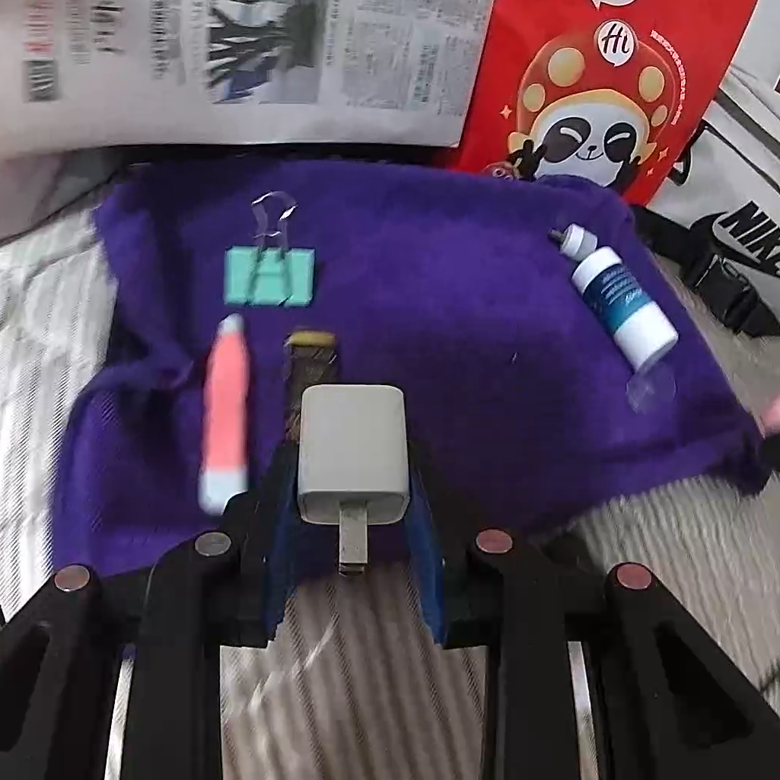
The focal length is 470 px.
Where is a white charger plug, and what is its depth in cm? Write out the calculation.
Pixel: (355, 433)
Opposite edges: (298, 479), (408, 479)
Size in pixels = 408 - 298 = 110 px
Physical size: about 2.5 cm
Depth = focal length * physical size / size in pixels = 470 * 2.5 / 110 = 10.7 cm
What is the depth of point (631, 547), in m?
0.18
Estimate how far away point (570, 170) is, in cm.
30.7
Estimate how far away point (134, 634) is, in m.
0.07
